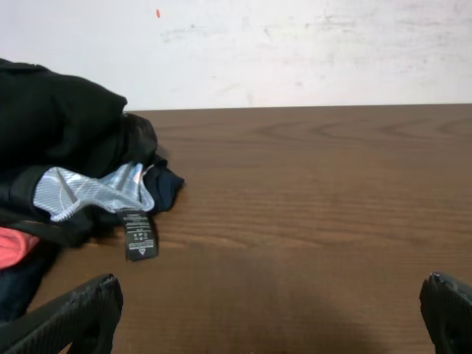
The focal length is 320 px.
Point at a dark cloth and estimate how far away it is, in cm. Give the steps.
Pixel: (162, 182)
Edges: (143, 179), (176, 195)
Size in the image = √((176 − 143)² + (195 − 179)²) = 37 px
True size ≈ 4.0 cm
Depth = focal length × true size / size in the image = 320 × 4.0 / 37 = 34.6 cm
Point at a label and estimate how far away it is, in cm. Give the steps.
Pixel: (140, 241)
Edges: (133, 211), (143, 259)
Size in the image = √((143 − 133)² + (259 − 211)²) = 49 px
True size ≈ 4.9 cm
Depth = focal length × true size / size in the image = 320 × 4.9 / 49 = 32.0 cm
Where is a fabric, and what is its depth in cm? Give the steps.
Pixel: (68, 191)
Edges: (34, 195), (146, 189)
Size in the image = √((146 − 34)² + (195 − 189)²) = 112 px
True size ≈ 10.1 cm
Depth = focal length × true size / size in the image = 320 × 10.1 / 112 = 28.9 cm
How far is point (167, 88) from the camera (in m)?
0.590
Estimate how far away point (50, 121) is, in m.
0.288
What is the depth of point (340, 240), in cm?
32.0
